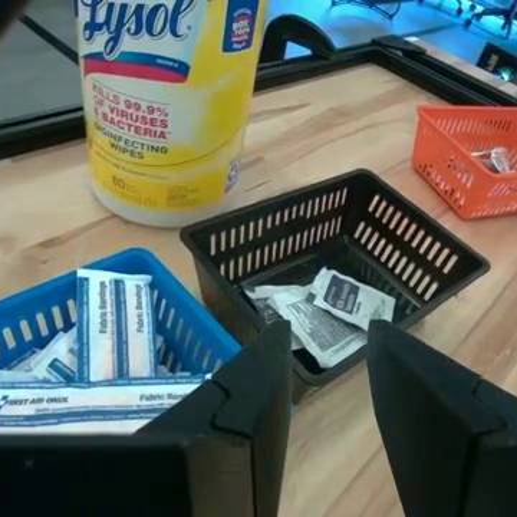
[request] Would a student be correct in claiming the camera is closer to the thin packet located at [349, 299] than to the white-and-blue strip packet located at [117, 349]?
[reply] No.
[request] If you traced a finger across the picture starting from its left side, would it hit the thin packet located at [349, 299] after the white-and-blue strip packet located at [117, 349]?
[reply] Yes.
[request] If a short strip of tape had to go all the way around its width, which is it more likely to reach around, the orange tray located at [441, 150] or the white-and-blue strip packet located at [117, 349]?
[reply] The white-and-blue strip packet.
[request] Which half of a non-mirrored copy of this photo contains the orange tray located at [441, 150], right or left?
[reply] Right.
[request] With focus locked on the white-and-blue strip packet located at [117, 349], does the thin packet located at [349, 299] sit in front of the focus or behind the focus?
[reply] Behind the focus.
